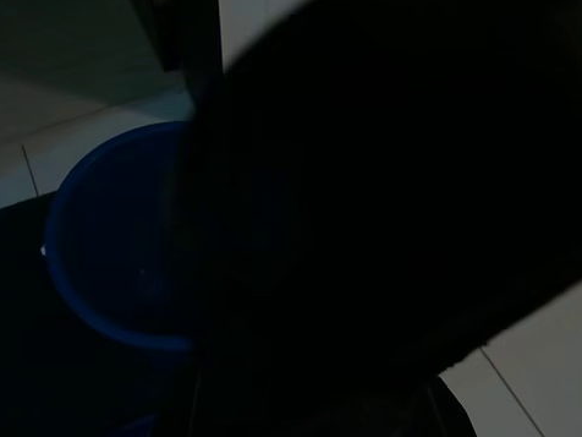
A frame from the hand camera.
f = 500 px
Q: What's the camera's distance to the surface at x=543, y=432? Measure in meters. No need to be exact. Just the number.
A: 0.71
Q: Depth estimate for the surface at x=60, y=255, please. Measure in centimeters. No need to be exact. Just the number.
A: 48
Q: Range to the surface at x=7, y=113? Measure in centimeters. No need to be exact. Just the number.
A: 88
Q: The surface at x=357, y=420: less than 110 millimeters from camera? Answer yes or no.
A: yes
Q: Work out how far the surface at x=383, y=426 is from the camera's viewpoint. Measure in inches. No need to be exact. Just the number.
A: 3
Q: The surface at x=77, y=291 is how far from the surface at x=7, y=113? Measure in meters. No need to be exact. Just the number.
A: 0.58
